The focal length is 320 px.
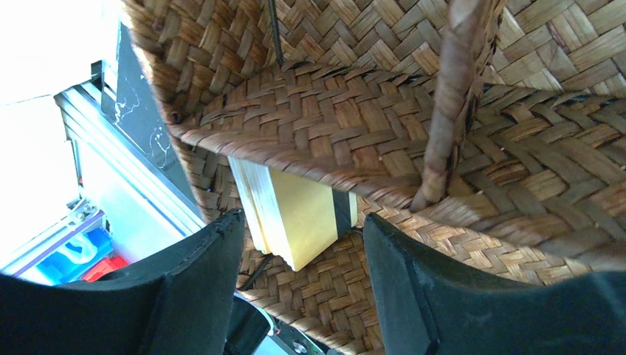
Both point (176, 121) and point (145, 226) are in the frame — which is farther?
point (145, 226)

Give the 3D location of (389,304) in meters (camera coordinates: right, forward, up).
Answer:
(0.026, 0.102, -0.040)

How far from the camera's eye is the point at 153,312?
0.062m

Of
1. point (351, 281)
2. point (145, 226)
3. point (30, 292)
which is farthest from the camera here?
point (145, 226)

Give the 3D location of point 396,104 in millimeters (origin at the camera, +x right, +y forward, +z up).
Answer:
(33, 119, 28)

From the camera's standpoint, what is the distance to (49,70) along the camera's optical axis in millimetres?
292

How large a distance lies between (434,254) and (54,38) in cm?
33.5

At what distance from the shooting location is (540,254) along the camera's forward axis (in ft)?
0.502

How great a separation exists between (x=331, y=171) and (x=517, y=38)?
83 mm

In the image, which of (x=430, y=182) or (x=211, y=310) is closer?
(x=430, y=182)

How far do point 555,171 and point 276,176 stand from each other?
10.1 cm

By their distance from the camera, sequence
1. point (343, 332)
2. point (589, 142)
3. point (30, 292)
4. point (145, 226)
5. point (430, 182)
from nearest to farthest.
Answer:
point (30, 292) < point (430, 182) < point (589, 142) < point (343, 332) < point (145, 226)

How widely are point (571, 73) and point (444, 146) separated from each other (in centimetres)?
8.1

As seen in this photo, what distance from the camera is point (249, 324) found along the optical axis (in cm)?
35.4

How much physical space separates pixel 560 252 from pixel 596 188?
0.025 metres

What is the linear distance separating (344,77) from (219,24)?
0.055 m

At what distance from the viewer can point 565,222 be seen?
0.225 feet

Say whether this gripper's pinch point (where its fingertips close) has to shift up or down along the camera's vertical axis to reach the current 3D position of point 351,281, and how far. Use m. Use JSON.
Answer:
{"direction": "down", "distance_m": 0.040}

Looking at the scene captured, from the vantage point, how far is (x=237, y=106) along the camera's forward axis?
128 millimetres

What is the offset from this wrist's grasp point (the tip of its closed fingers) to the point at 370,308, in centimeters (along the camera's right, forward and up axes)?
(3.6, 2.0, -5.0)

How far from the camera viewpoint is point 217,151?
10.6 centimetres

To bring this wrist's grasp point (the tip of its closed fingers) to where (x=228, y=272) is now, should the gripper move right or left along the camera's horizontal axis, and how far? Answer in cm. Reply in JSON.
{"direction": "left", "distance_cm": 2.7}

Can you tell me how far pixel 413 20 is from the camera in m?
0.122

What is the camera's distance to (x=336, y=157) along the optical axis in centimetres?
9.5

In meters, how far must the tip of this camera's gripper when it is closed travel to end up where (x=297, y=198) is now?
0.014

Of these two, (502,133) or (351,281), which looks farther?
(351,281)

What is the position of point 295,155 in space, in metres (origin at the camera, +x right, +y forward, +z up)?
(-0.003, 0.096, 0.007)
